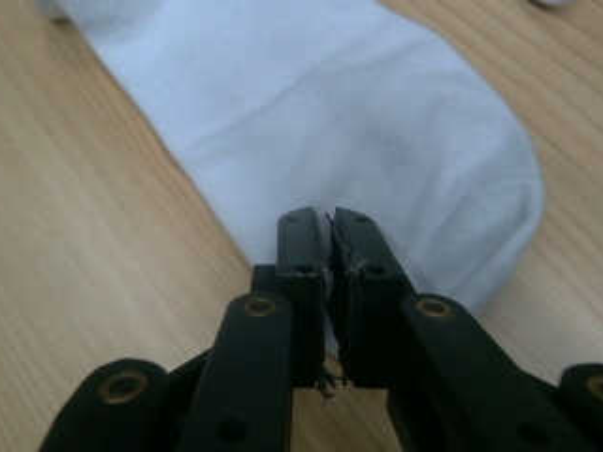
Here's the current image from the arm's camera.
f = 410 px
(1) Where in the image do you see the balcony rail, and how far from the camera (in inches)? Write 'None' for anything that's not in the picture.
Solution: None
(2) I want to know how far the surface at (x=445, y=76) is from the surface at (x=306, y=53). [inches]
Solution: 1.6 inches
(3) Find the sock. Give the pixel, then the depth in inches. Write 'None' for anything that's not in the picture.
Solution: (x=355, y=113), 4.2 inches
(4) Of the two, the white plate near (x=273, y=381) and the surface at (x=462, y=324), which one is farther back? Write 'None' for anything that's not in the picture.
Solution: None
